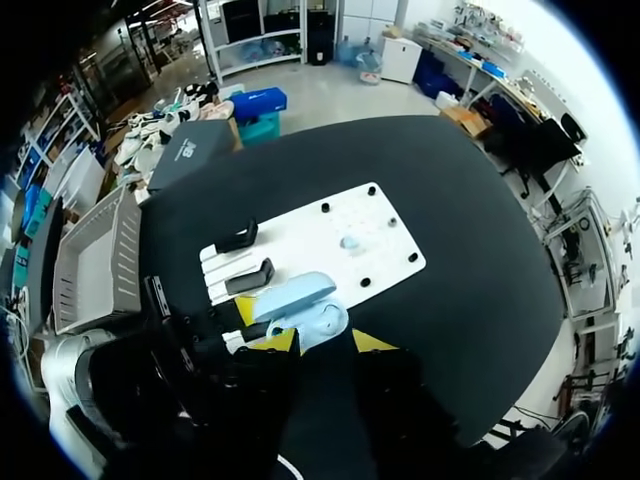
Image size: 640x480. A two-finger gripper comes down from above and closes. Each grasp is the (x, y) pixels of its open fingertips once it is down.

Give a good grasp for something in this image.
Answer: [[332, 237], [366, 258]]

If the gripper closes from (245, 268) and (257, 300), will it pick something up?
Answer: Yes

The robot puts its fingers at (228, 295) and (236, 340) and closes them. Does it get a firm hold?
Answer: No

